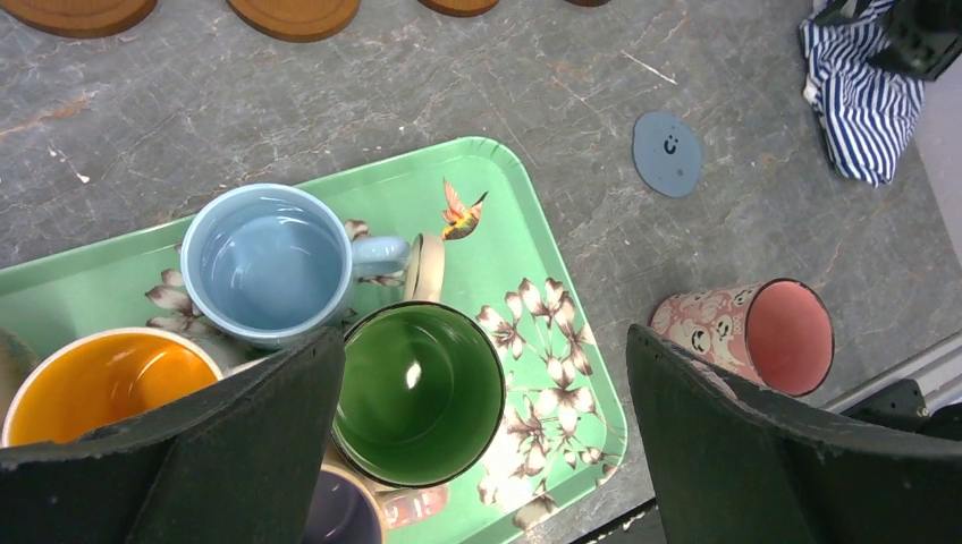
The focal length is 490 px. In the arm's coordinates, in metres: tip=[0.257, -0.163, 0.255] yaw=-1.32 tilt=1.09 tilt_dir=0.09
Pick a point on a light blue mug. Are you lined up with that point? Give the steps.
Light blue mug: pixel (271, 261)
Going straight down, the gripper lands at: (394, 352)
Error right in the picture ≈ -0.088 m
Error up in the picture ≈ 0.066 m
Picture right, in the arm's axes = (cos(yaw), sin(yaw)) = (cos(-1.32), sin(-1.32)) = (0.248, -0.969)
Picture up, in the arm's axes = (-sin(yaw), cos(yaw)) = (0.969, 0.248)
Move = error right · picture right + error up · picture up = -0.088 · (0.248, -0.969) + 0.066 · (0.969, 0.248) = (0.042, 0.102) m
Target = tip + move = (0.257, -0.163) + (0.042, 0.102) = (0.299, -0.061) m
Distance to move = √(0.042² + 0.102²) = 0.110 m
Lined up (within 0.02 m)? 0.110 ≥ 0.02, so no
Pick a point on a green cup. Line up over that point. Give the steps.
Green cup: pixel (422, 390)
Going straight down, the gripper lands at: (394, 352)
Error right in the picture ≈ 0.021 m
Error up in the picture ≈ -0.027 m
Picture right, in the arm's axes = (cos(yaw), sin(yaw)) = (cos(-1.32), sin(-1.32)) = (0.248, -0.969)
Picture up, in the arm's axes = (-sin(yaw), cos(yaw)) = (0.969, 0.248)
Move = error right · picture right + error up · picture up = 0.021 · (0.248, -0.969) + (-0.027) · (0.969, 0.248) = (-0.021, -0.027) m
Target = tip + move = (0.257, -0.163) + (-0.021, -0.027) = (0.236, -0.190) m
Distance to move = √((-0.021)² + (-0.027)²) = 0.034 m
Already lined up (within 0.02 m)? 0.034 ≥ 0.02, so no
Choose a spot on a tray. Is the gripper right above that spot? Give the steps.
Tray: pixel (72, 294)
Going straight down, the gripper lands at: (394, 352)
Error right in the picture ≈ -0.208 m
Error up in the picture ≈ 0.038 m
Picture right, in the arm's axes = (cos(yaw), sin(yaw)) = (cos(-1.32), sin(-1.32)) = (0.248, -0.969)
Picture up, in the arm's axes = (-sin(yaw), cos(yaw)) = (0.969, 0.248)
Move = error right · picture right + error up · picture up = -0.208 · (0.248, -0.969) + 0.038 · (0.969, 0.248) = (-0.015, 0.211) m
Target = tip + move = (0.257, -0.163) + (-0.015, 0.211) = (0.242, 0.048) m
Distance to move = √((-0.015)² + 0.211²) = 0.212 m
Lined up (within 0.02 m)? 0.212 ≥ 0.02, so no
